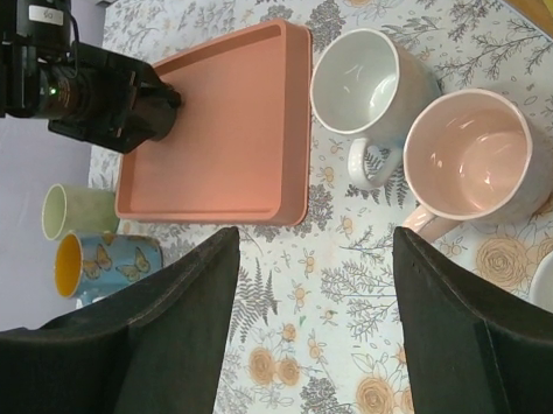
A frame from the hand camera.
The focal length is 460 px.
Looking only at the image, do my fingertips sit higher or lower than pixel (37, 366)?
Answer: Higher.
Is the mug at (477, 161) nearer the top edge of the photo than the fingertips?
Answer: Yes.
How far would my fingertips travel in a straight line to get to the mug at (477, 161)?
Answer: Approximately 271 mm.
